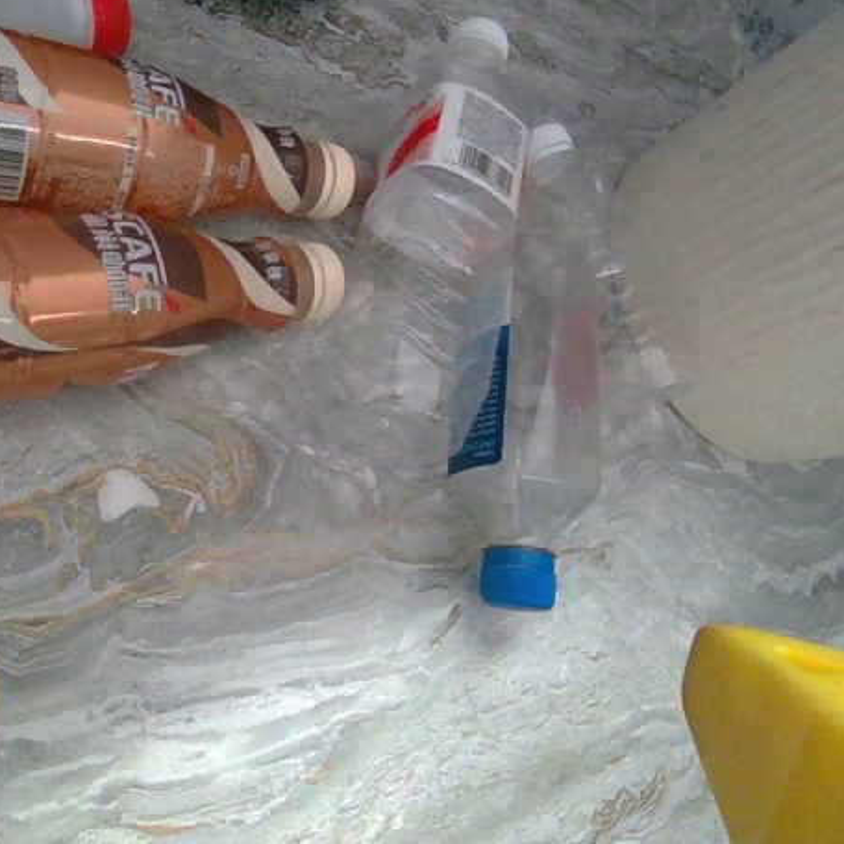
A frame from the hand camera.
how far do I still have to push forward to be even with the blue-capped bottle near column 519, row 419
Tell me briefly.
Approx. 7.9 inches.

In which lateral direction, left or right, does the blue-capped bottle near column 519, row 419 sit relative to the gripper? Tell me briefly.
The blue-capped bottle near column 519, row 419? right.

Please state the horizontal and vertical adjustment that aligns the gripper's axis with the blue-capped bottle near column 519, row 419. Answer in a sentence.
You'd move 3.1 inches to the right and 2.6 inches down.

